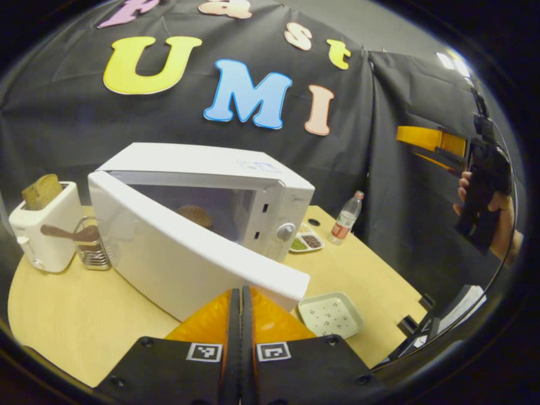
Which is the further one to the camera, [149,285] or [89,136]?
[89,136]

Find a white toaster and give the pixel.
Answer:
(56, 253)

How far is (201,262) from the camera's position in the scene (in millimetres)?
155

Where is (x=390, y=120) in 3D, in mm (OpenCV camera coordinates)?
(694, -512, 826)

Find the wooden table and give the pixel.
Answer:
[83,322]

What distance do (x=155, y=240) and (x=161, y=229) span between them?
0.94 inches

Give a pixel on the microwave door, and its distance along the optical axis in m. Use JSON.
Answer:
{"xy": [192, 259], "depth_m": 0.158}

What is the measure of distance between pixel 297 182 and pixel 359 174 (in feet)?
2.687

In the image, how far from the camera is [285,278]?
0.485 ft

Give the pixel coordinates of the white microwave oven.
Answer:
(216, 189)

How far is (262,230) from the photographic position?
446 millimetres

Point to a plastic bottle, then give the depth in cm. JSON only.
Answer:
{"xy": [347, 218], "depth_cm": 64.1}

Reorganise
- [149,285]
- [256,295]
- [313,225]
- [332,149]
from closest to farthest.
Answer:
[256,295]
[149,285]
[313,225]
[332,149]

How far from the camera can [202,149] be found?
0.499 meters

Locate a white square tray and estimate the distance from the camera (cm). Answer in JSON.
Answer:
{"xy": [330, 315], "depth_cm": 37.3}

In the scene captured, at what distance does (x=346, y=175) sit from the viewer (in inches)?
41.46

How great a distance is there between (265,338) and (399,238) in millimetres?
1275

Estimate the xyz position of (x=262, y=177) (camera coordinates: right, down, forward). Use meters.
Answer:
(-0.015, -0.056, 0.379)

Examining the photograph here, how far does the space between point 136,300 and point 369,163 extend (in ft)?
3.954

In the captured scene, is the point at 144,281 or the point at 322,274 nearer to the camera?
the point at 144,281

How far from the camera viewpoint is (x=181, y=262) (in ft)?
0.552

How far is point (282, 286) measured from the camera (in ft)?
0.457

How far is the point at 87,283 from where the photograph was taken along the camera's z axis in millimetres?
246
